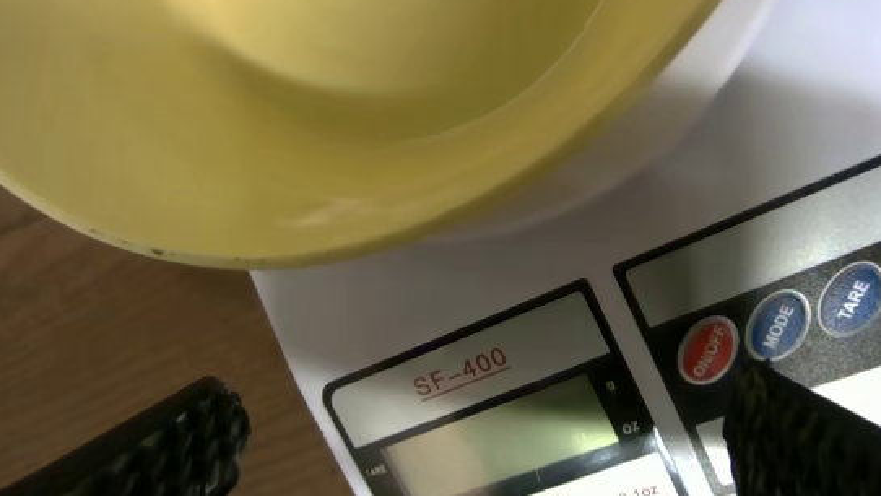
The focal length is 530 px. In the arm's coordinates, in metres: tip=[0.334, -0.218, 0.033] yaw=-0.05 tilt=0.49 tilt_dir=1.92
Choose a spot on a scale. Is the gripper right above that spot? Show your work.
Scale: at (514, 361)
Where the gripper would land: (499, 370)
Gap right in the picture ≈ 0.004 m
Gap up in the picture ≈ 0.002 m
Picture right, in the arm's axes = (cos(yaw), sin(yaw)) = (cos(-0.05), sin(-0.05)) = (0.999, -0.050)
Picture up, in the arm's axes = (-sin(yaw), cos(yaw)) = (0.050, 0.999)
Move = gap right × picture right + gap up × picture up = 0.004 × (0.999, -0.050) + 0.002 × (0.050, 0.999) = (0.004, 0.002) m
New position = tip + move = (0.334, -0.218) + (0.004, 0.002) = (0.338, -0.216) m
Distance to move = √(0.004² + 0.002²) = 0.004 m
Lined up (within 0.02 m)? 0.004 < 0.02, so yes
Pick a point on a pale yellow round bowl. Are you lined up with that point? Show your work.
Pale yellow round bowl: at (260, 93)
Where the gripper would land: (499, 370)
Gap right in the picture ≈ -0.042 m
Gap up in the picture ≈ 0.057 m
Picture right, in the arm's axes = (cos(yaw), sin(yaw)) = (cos(-0.05), sin(-0.05)) = (0.999, -0.050)
Picture up, in the arm's axes = (-sin(yaw), cos(yaw)) = (0.050, 0.999)
Move = gap right × picture right + gap up × picture up = -0.042 × (0.999, -0.050) + 0.057 × (0.050, 0.999) = (-0.039, 0.059) m
New position = tip + move = (0.334, -0.218) + (-0.039, 0.059) = (0.295, -0.159) m
Distance to move = √((-0.039)² + 0.059²) = 0.071 m
Lined up (within 0.02 m)? 0.071 ≥ 0.02, so no
